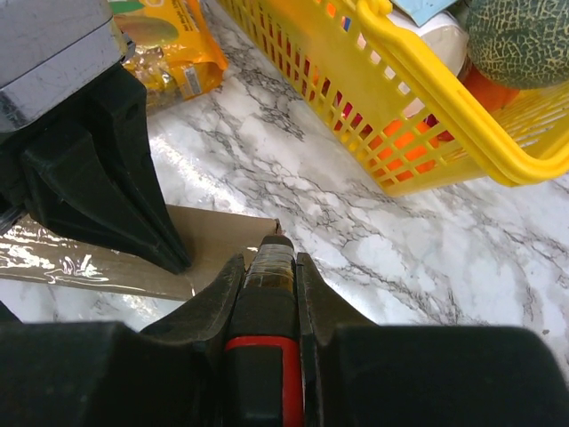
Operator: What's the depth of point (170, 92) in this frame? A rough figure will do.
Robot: 40 cm
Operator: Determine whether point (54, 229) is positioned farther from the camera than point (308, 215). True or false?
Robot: false
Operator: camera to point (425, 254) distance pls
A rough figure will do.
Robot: 43 cm
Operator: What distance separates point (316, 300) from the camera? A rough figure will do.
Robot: 10 cm
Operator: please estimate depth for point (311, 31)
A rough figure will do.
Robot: 30 cm
